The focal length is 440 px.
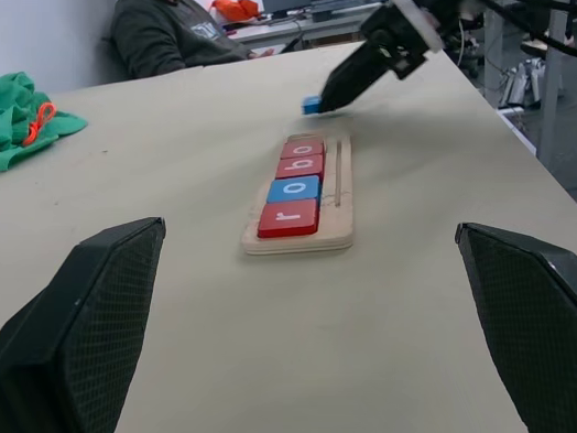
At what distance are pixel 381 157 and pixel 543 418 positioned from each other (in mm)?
243

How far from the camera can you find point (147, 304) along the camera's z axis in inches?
3.58

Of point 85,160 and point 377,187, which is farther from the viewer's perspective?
point 85,160

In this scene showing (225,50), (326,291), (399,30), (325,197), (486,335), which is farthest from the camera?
(225,50)

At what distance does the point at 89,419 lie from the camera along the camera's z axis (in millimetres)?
64

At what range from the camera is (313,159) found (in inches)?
11.55

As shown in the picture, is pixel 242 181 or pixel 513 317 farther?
pixel 242 181

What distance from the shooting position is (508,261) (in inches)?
3.23

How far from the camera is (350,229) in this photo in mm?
217

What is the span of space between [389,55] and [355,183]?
5.10 inches

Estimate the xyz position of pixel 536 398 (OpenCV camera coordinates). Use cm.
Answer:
(4.2, 3.0, 7.3)

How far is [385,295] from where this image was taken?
179mm

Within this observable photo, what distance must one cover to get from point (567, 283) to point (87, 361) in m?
0.074

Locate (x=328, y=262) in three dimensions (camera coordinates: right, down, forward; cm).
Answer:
(1.9, 2.2, 20.8)

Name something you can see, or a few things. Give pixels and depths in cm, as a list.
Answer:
- seated person [167, 23]: 105.9 cm

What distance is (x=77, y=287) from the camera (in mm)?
65

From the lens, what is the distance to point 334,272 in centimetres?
20.0

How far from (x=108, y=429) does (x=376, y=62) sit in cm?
33.5
